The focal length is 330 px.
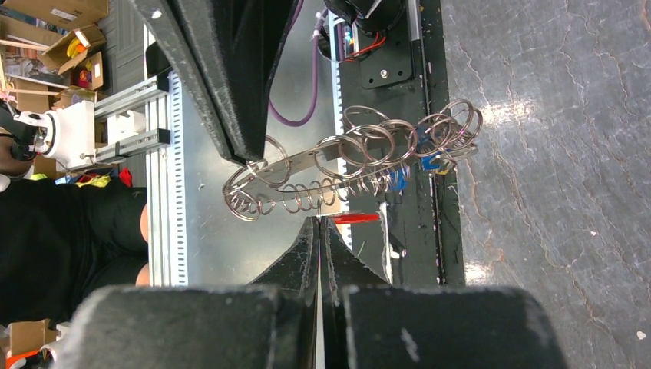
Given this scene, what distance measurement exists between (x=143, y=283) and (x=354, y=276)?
814 mm

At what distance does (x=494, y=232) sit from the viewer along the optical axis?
1.220ft

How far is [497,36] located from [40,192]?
1.056 metres

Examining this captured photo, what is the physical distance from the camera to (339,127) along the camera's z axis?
1.549 ft

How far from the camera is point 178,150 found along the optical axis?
65.4cm

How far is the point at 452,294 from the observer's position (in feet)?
0.110

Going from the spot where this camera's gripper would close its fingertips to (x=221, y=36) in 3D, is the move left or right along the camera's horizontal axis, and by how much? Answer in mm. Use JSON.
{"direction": "left", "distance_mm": 28}

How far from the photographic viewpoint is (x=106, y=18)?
2365mm

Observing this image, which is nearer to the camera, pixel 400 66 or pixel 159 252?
pixel 400 66

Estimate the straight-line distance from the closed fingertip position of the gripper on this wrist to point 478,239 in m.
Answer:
0.296

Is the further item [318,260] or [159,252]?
[159,252]

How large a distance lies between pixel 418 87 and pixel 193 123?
0.428 m

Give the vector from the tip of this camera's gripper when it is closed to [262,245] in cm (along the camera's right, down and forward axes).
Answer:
(-9.8, 8.1, 39.0)

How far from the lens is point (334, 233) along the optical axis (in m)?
0.124

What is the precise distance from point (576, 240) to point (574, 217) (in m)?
0.023

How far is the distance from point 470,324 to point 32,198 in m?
1.072

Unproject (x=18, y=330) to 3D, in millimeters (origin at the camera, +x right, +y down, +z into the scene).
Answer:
(-1506, 716, 1618)

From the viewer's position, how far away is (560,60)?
34.4cm

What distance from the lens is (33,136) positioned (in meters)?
0.725

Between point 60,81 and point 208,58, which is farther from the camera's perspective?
point 60,81

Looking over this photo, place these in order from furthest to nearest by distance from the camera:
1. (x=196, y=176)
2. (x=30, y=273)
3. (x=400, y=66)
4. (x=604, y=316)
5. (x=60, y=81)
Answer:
(x=60, y=81)
(x=30, y=273)
(x=196, y=176)
(x=400, y=66)
(x=604, y=316)

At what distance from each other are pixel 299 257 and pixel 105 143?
0.877m

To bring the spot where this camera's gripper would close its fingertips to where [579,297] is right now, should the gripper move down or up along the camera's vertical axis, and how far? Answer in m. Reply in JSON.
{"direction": "down", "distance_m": 0.095}

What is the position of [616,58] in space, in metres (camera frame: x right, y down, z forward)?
(0.287, -0.125, 0.322)

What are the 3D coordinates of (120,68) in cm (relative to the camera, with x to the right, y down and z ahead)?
(-139.5, -79.5, 224.3)

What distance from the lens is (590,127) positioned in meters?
0.330

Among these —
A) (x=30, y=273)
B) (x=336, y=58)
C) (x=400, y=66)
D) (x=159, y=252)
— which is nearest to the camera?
(x=400, y=66)
